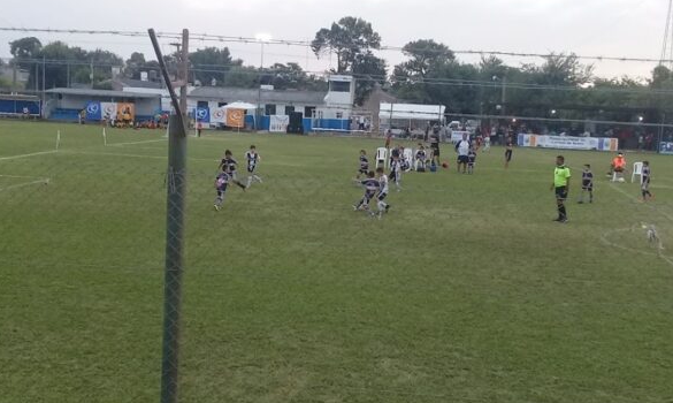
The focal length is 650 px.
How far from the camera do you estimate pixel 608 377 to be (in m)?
7.36

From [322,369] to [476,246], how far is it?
766 cm

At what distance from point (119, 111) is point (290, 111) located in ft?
59.9

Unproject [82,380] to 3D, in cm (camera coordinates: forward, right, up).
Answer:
(651, -259, -182)

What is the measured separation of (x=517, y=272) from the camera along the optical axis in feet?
39.5

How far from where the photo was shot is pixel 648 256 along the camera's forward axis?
14.0 meters

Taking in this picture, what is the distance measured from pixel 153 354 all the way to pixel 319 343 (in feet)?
6.42

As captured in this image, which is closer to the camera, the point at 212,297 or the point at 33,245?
the point at 212,297

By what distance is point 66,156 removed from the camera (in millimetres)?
28692

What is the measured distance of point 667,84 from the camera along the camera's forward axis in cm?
7377

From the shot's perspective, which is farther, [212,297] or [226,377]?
[212,297]

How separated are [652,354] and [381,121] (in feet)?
194

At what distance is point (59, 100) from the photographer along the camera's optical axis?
217ft

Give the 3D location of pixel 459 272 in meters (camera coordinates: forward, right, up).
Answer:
(11.81, 2.22, -1.28)

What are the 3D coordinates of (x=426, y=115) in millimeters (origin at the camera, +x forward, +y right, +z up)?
(59813, 8241, 7903)

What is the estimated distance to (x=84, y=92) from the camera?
64.1 metres

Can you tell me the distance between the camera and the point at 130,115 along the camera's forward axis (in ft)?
202

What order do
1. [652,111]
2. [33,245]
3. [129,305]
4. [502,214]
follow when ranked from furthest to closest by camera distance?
[652,111]
[502,214]
[33,245]
[129,305]

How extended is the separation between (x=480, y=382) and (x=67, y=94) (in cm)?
6653

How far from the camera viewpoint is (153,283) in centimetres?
1010

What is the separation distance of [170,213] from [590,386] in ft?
17.2

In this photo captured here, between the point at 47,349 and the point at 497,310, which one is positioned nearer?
the point at 47,349

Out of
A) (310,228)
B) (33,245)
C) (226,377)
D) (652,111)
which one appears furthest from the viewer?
(652,111)
